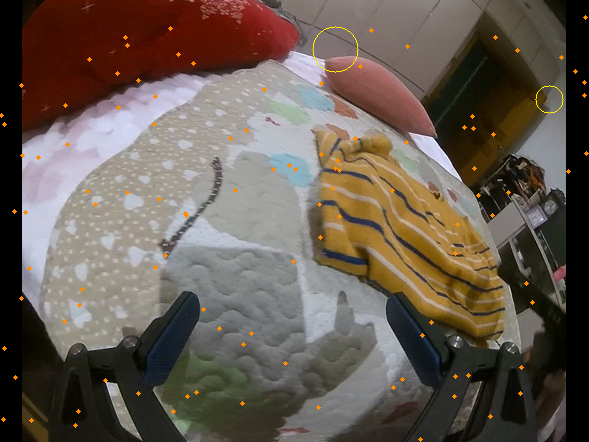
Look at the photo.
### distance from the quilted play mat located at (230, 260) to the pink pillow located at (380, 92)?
Around 65.5 cm.

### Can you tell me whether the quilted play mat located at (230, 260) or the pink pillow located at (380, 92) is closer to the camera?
The quilted play mat.

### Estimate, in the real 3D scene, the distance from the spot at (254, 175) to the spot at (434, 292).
Around 23.0 cm.

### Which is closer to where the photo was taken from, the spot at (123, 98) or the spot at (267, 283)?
The spot at (267, 283).

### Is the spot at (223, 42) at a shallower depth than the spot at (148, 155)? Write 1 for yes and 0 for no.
0

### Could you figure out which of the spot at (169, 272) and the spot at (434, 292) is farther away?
The spot at (434, 292).

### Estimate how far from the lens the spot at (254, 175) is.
Around 22.5 cm.

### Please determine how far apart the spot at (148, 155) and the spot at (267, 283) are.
Around 16.5 cm.

